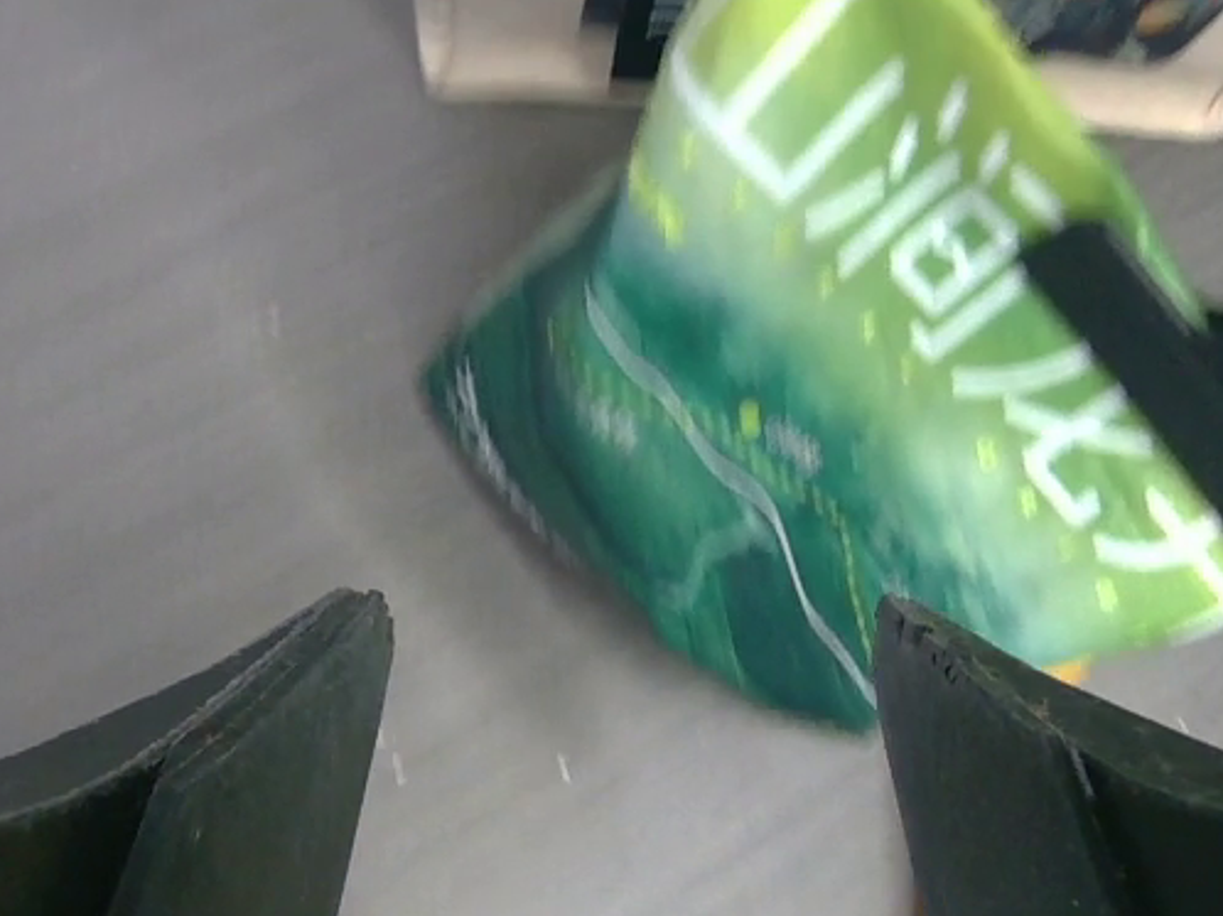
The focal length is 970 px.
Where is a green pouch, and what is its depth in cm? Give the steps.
Position in the image: (777, 384)
Opposite edges: (593, 565), (1120, 179)
Apparent span = √((1120 − 593)² + (565 − 179)²) = 653 px
Actual span ≈ 14.8 cm
Distance = focal length × actual span / apparent span = 970 × 14.8 / 653 = 22.0 cm
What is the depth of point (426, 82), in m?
0.359
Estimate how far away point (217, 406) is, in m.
0.333
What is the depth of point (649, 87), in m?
0.361
